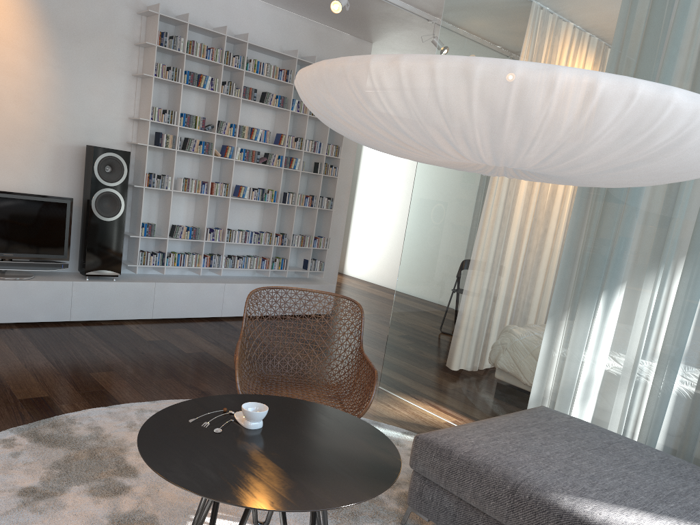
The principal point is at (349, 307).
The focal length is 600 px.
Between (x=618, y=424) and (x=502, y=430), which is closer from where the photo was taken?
(x=502, y=430)

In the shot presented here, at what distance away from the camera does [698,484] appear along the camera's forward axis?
2255mm

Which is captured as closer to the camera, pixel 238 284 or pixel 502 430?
pixel 502 430

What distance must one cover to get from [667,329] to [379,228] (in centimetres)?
628

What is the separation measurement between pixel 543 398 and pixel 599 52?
1.78 meters

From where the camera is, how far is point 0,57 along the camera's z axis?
4.16 metres

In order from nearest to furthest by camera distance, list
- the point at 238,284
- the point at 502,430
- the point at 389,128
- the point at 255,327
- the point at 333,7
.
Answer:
the point at 389,128
the point at 502,430
the point at 255,327
the point at 333,7
the point at 238,284

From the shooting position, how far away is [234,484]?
1668 mm

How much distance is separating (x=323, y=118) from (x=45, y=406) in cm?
215

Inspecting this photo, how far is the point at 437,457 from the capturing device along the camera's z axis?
2318mm

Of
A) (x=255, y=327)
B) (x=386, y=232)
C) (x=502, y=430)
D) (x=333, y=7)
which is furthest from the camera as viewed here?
(x=386, y=232)

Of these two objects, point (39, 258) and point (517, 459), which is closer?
point (517, 459)

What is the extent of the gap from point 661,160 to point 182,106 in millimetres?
4345

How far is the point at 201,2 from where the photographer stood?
4961 millimetres

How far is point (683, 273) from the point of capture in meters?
2.73

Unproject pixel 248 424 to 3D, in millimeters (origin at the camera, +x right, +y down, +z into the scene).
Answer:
(-342, 394, 2038)

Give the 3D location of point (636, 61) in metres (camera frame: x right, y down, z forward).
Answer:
(1.36, -1.17, 2.87)

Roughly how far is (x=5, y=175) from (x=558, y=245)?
150 inches

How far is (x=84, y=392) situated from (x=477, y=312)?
227cm

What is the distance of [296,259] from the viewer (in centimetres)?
624

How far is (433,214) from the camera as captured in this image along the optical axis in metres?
3.81

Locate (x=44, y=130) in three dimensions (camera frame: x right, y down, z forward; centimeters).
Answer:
(-225, -131, 444)

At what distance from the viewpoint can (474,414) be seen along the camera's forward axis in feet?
11.8
